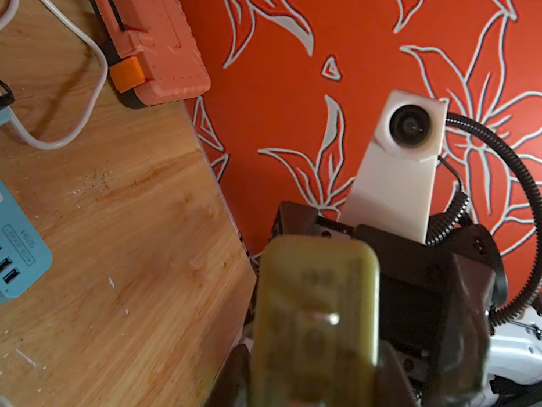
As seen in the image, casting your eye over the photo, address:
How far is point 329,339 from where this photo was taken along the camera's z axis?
3.50 inches

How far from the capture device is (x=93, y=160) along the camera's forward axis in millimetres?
460

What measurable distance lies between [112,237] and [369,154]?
33.0 cm

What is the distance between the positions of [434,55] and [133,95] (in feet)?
1.559

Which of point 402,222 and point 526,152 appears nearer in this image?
point 402,222

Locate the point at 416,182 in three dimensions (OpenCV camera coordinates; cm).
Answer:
(8.5, -1.2, 22.0)

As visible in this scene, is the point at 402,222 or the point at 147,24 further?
the point at 147,24

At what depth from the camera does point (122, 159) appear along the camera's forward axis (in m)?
0.506

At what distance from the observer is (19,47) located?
408 millimetres

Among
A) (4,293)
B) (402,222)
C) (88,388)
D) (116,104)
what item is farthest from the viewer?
(116,104)

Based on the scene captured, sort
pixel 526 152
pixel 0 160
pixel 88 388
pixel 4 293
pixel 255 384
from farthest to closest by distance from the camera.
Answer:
pixel 526 152 → pixel 88 388 → pixel 0 160 → pixel 4 293 → pixel 255 384

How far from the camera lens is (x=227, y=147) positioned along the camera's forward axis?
2.541ft

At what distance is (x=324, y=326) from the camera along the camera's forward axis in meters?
0.089

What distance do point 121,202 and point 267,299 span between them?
0.430 m

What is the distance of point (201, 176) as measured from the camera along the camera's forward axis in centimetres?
66.4

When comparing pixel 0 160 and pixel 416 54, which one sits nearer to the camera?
pixel 0 160

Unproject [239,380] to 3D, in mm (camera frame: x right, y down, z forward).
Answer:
(-6, 34, 89)

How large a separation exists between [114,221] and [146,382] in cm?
16.2

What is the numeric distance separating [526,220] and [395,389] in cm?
71.4

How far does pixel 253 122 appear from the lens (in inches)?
29.31

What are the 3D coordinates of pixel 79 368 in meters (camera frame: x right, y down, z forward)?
(-0.165, 0.131, 0.385)

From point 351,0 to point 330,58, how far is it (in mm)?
98

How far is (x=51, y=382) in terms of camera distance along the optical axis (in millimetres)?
360
